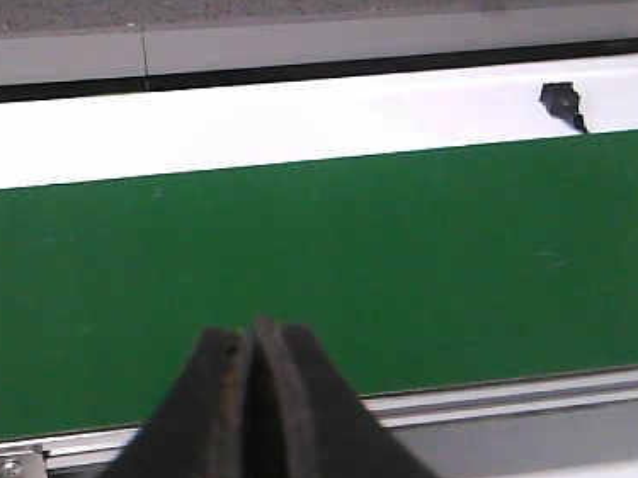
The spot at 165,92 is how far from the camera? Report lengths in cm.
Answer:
Approx. 60.2 centimetres.
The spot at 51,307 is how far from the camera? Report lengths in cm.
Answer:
Approx. 36.3 centimetres.
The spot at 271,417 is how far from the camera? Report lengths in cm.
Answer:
Approx. 10.2 centimetres.
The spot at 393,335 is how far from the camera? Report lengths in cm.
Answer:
Approx. 36.2 centimetres.
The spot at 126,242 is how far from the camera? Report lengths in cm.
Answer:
Approx. 39.3 centimetres.
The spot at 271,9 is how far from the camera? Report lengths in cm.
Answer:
Approx. 56.9 centimetres.
